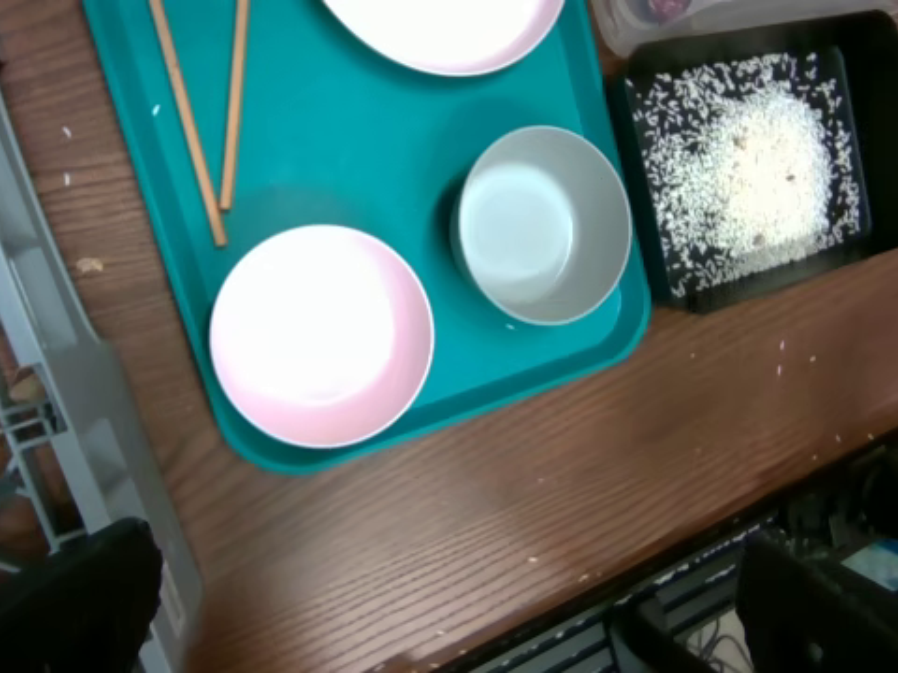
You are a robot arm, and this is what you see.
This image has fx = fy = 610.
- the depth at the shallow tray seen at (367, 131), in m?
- 0.377 meters.
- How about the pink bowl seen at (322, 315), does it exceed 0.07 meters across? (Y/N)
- Y.
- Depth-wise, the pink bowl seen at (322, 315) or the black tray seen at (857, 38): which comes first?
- The pink bowl.
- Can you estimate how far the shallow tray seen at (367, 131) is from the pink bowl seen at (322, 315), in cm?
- 12.1 centimeters.
